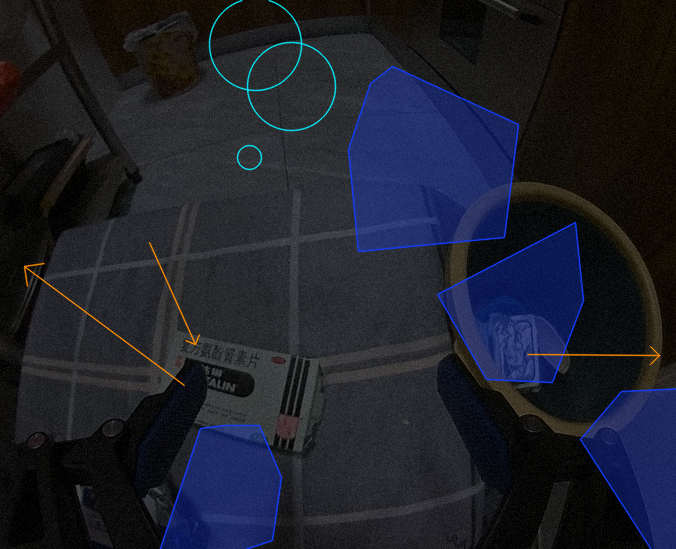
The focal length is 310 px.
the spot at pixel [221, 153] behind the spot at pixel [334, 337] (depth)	468 millimetres.
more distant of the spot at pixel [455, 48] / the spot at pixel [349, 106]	The spot at pixel [349, 106].
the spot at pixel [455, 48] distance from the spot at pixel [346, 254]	652 millimetres.
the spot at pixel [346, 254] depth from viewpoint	282 millimetres.
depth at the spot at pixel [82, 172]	561 millimetres.
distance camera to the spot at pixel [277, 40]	1083 millimetres.
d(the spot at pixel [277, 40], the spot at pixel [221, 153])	828 millimetres.
